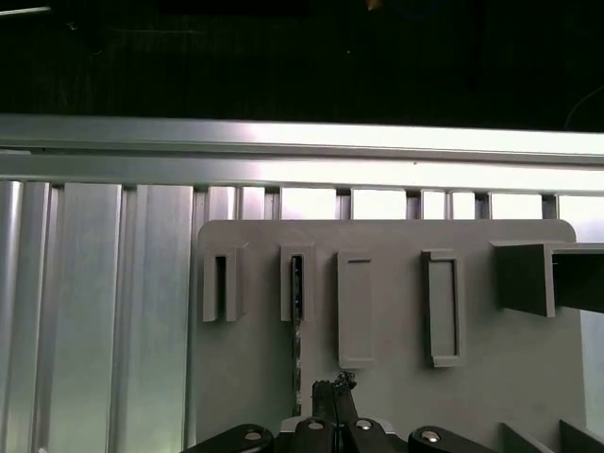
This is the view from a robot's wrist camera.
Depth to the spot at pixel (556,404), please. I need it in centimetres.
19.9
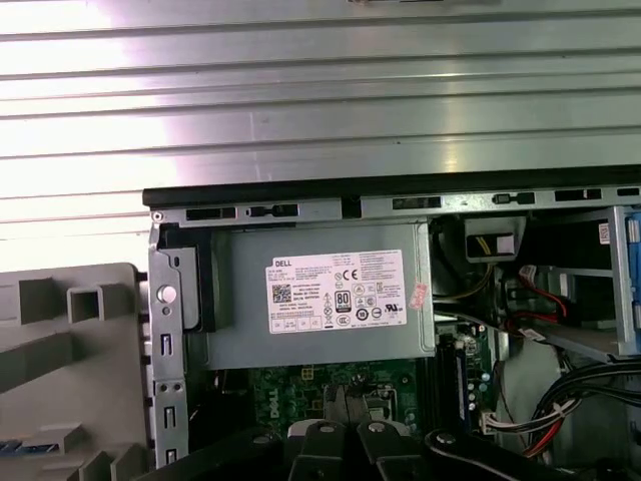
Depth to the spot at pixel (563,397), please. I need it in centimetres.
31.6
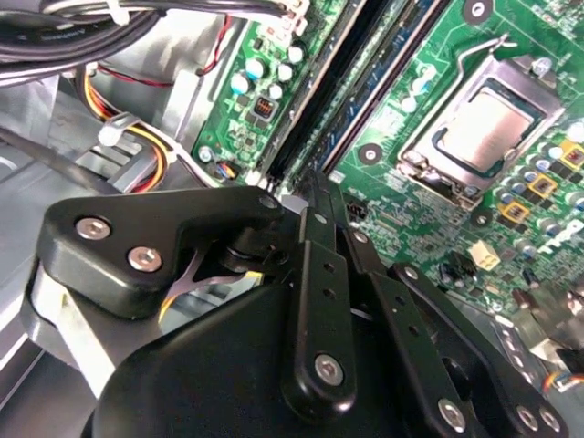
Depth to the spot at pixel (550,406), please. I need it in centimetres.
8.8
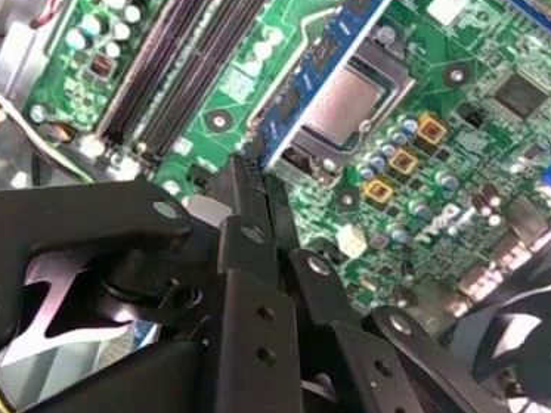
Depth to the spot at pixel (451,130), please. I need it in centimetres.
28.1
